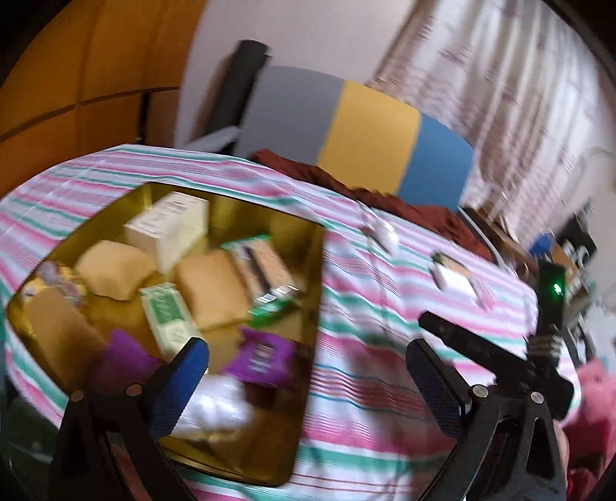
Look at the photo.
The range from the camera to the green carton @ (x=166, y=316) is 6.2 inches.
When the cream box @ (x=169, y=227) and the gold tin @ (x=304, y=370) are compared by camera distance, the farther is the cream box.
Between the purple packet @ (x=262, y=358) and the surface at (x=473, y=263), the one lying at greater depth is the surface at (x=473, y=263).
